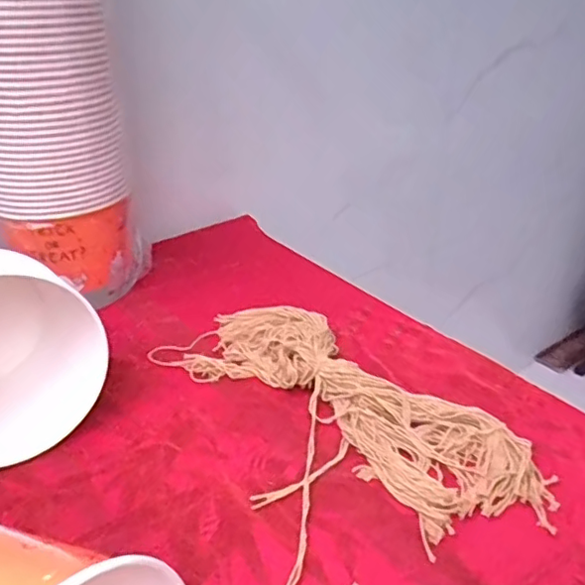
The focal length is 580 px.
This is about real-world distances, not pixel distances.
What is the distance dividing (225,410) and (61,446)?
5.78 inches

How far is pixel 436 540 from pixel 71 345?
376mm

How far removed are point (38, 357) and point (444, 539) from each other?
405 mm

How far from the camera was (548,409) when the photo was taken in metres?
0.549

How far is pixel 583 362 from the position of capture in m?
1.862

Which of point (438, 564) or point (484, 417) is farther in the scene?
point (484, 417)

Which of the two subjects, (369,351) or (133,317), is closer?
(369,351)

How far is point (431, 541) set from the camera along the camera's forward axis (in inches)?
16.59

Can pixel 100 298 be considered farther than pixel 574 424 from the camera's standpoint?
Yes

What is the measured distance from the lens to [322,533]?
0.430 meters

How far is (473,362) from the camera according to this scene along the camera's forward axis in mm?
615

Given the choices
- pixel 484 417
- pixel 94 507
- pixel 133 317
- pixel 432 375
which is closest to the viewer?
pixel 94 507

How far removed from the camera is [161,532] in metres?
0.440

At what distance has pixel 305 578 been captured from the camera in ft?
1.292

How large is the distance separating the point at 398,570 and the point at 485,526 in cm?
7.9

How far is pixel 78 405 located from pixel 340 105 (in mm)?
1372

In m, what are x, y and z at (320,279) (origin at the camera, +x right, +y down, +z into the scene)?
(0.039, -0.018, 0.796)

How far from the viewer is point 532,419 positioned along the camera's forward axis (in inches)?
20.87

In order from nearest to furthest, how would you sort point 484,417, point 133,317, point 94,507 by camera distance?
point 94,507
point 484,417
point 133,317

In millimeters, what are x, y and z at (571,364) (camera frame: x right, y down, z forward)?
(916, 236, 1896)

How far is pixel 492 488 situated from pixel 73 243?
1.668 feet

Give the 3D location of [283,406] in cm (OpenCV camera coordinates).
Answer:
(-0.9, 10.9, 55.4)

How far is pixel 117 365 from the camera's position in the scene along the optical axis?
1.994ft
